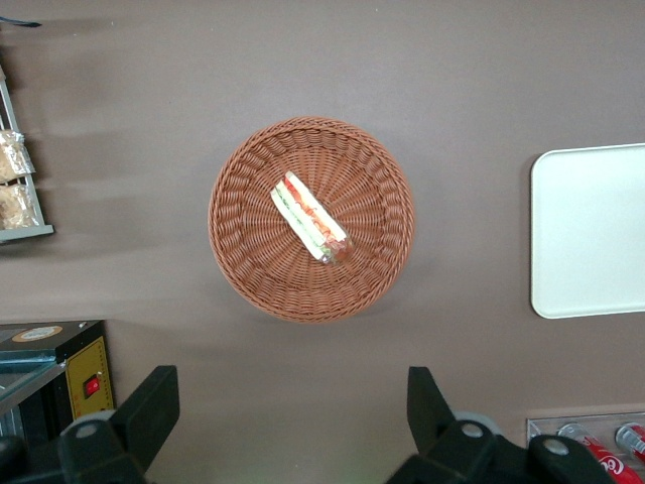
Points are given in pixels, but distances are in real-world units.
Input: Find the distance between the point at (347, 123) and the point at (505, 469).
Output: About 19.5 inches.
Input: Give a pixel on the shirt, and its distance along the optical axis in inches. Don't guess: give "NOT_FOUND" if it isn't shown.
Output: NOT_FOUND
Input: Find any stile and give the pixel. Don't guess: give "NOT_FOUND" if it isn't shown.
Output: NOT_FOUND
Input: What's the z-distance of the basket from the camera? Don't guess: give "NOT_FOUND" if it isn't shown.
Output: It's about 23.7 inches away.
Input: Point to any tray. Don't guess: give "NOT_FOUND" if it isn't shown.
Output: (590, 232)
